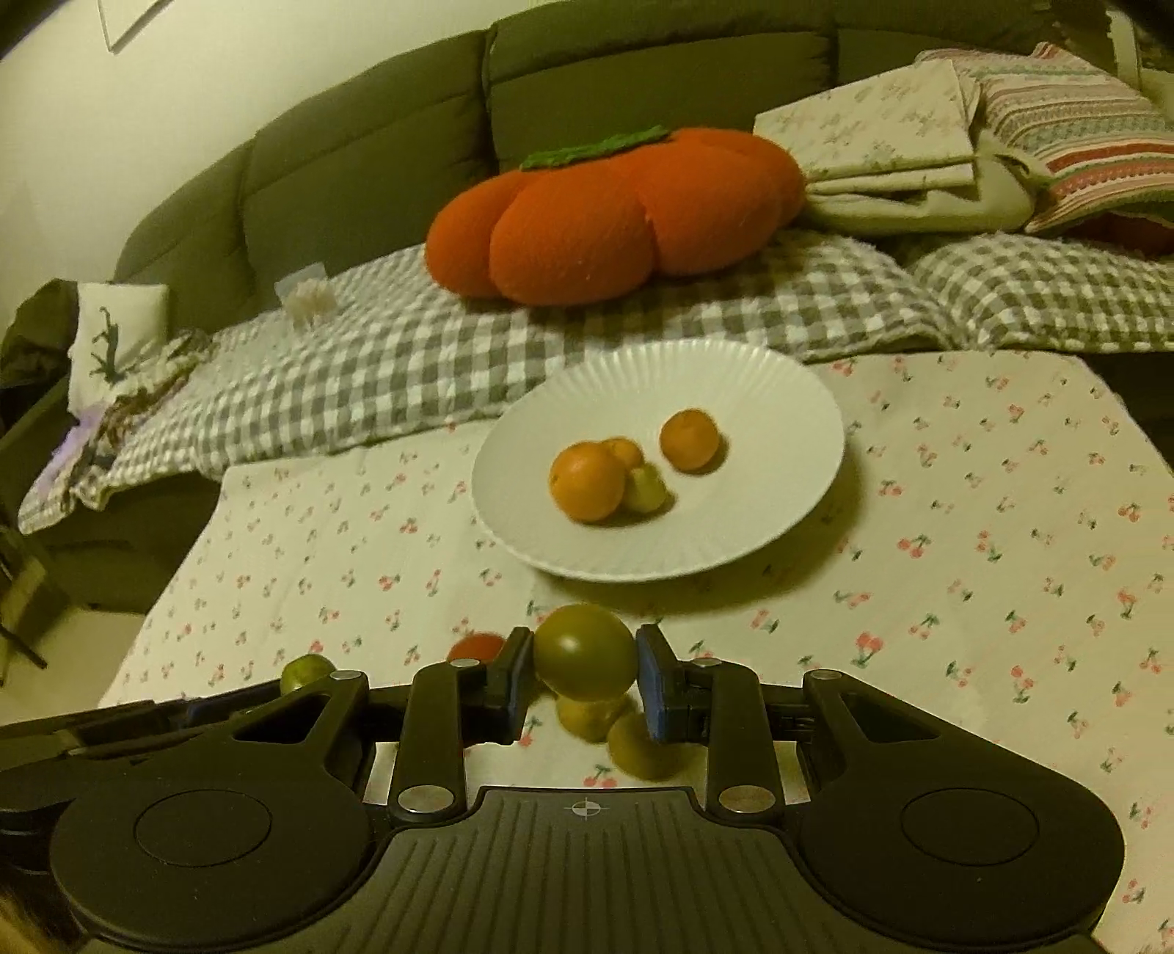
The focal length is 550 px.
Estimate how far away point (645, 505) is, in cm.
29.6
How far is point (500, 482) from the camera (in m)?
0.313
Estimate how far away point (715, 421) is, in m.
0.338
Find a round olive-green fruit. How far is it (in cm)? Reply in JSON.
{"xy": [585, 650], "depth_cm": 13.0}
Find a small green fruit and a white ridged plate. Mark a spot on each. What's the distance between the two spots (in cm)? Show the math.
Small green fruit: at (646, 489), depth: about 29.4 cm
White ridged plate: at (771, 410), depth: about 31.2 cm
Gap across the image: about 9.2 cm
Depth gap = 31.2 - 29.4 = 1.8 cm
Total distance = sqrt(gap across the image^2 + depth gap^2) = sqrt(9.2^2 + 1.8^2) = 9.4 cm
